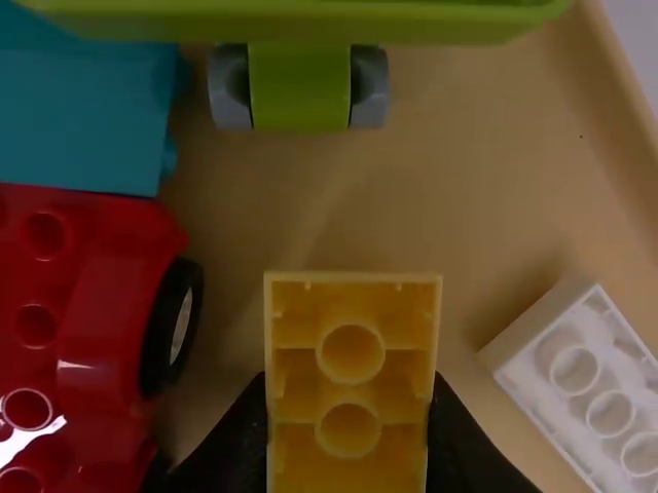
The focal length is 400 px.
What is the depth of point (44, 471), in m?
0.07
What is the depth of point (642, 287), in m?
0.10
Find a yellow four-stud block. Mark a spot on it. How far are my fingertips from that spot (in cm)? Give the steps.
Where the fingertips would meet: at (339, 396), depth ~ 9.5 cm
Yellow four-stud block: at (353, 338), depth ~ 7.8 cm
Forward = object depth - fingertip depth = 7.8 - 9.5 = -1.7 cm
Right of the fingertips ~ 0.3 cm
Down from the fingertips ~ -1.7 cm
Straight-line distance = sqrt(forward**2 + right**2 + down**2) = sqrt((-1.7)**2 + 0.3**2 + (-1.7)**2) = 2.4 cm
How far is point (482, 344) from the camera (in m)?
0.10
